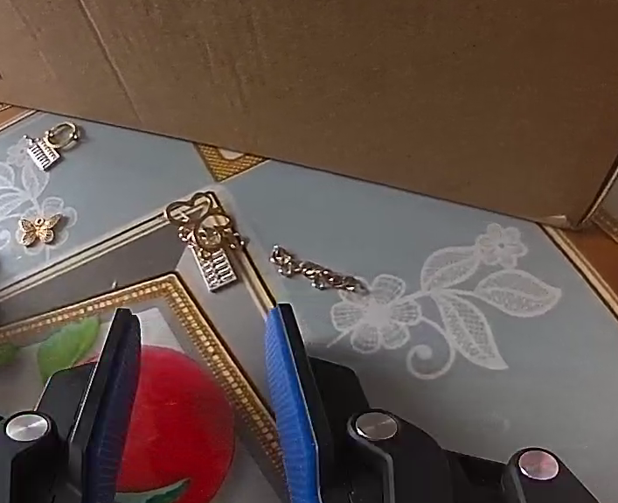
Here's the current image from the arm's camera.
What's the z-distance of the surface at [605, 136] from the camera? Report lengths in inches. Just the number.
4.1
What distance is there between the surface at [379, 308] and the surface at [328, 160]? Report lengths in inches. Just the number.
1.7
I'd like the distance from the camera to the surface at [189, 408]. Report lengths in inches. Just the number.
4.8
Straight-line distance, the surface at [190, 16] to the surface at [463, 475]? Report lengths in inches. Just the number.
4.4
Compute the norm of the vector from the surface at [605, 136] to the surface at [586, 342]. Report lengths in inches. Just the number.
2.0
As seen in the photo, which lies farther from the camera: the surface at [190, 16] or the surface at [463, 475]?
surface at [190, 16]
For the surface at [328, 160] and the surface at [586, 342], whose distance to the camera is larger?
surface at [328, 160]
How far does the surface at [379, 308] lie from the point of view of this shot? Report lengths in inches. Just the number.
5.2
